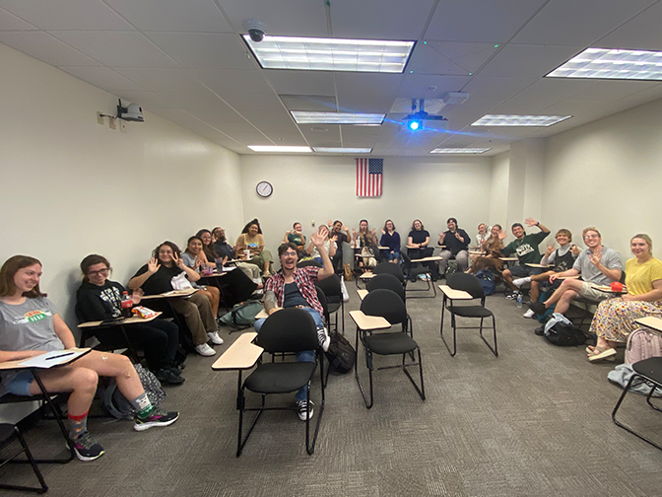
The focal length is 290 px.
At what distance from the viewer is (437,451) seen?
7.28 feet

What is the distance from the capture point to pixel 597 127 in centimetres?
497

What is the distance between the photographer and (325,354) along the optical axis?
10.5 ft

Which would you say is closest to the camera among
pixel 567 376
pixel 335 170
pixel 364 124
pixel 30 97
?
pixel 30 97

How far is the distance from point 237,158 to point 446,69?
6127 millimetres

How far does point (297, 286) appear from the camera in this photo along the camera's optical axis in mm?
3180

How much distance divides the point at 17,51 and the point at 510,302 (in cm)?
744

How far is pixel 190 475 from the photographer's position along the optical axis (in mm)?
2031

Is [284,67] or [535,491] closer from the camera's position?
[535,491]

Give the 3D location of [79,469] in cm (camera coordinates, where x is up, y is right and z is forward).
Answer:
(-160, -183, 208)

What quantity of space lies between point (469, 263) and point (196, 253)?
6.44 meters

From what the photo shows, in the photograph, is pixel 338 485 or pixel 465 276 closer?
pixel 338 485

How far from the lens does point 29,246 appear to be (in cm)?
254

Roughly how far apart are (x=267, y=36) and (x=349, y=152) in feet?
17.8

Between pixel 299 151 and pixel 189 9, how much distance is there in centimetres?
559

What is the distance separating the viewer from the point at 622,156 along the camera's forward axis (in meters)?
4.55

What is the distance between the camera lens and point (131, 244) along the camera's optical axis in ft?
12.5

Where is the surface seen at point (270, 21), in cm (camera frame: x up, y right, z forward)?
(170, -45, 217)

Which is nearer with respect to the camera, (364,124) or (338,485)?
(338,485)

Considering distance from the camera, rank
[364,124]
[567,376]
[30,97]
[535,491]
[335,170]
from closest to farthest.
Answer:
[535,491] < [30,97] < [567,376] < [364,124] < [335,170]

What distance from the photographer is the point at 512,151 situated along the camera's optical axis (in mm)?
6748

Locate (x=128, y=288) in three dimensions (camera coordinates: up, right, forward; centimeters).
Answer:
(-50, -256, 363)

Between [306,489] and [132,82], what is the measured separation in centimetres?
418
